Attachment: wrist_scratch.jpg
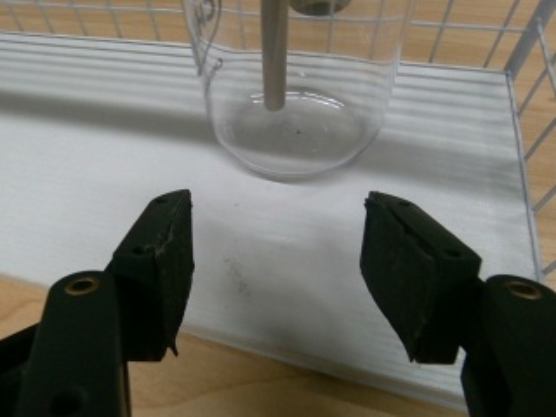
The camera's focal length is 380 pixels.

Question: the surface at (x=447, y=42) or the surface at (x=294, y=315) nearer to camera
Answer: surface at (x=294, y=315)

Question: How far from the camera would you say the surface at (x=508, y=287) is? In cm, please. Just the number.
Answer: 7.1

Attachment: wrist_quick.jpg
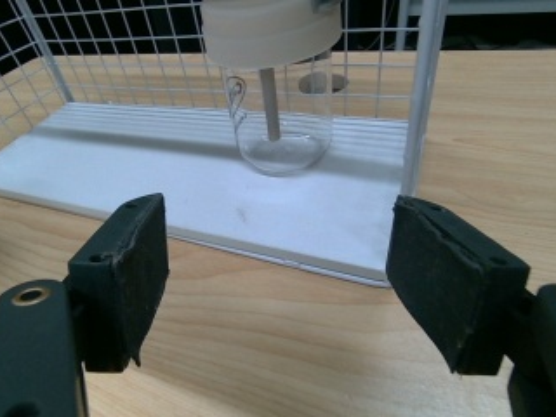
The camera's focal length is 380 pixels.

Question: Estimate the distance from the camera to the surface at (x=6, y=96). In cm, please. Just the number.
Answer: 52.0

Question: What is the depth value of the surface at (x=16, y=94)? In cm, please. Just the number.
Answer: 51.7

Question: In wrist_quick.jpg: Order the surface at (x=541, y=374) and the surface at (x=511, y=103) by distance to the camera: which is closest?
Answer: surface at (x=541, y=374)

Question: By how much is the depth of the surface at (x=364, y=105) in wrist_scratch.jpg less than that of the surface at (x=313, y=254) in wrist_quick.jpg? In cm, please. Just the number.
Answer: 8.9

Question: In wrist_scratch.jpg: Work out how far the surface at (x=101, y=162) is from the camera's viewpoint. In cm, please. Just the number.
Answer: 16.3

